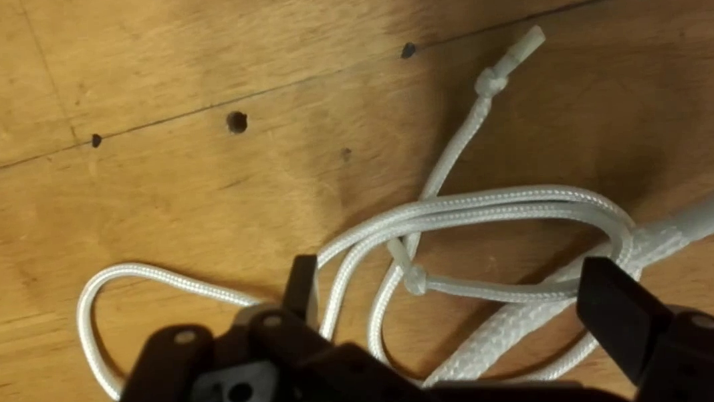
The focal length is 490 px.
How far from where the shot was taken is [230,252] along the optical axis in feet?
0.75

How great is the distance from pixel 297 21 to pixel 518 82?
89 millimetres

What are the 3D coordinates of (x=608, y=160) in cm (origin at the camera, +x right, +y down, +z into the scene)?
(9.5, -1.5, 18.6)

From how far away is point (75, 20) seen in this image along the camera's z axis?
0.698ft

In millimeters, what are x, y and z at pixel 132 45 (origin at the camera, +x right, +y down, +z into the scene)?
(-96, -67, 211)

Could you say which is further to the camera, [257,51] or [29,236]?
[29,236]

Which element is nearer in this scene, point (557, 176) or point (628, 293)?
point (628, 293)

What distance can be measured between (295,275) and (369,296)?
0.09m

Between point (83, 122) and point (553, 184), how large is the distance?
0.677 feet

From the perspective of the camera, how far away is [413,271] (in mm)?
210

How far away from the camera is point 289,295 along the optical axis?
0.423 feet

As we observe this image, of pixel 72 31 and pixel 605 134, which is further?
pixel 72 31

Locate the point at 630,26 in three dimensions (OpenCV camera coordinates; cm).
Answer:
(9.6, -6.1, 17.2)

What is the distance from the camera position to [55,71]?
0.22m

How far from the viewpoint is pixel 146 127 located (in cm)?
22.0

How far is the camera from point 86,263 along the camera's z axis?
0.25 m

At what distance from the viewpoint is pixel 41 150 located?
0.23 m

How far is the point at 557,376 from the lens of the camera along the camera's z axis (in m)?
0.21

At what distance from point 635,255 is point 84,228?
0.24 meters

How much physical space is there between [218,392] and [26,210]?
0.641ft

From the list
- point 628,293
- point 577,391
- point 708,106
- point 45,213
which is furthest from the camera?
point 45,213

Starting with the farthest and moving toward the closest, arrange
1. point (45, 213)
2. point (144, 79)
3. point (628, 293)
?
point (45, 213)
point (144, 79)
point (628, 293)

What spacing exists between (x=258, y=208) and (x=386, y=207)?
5.8 centimetres
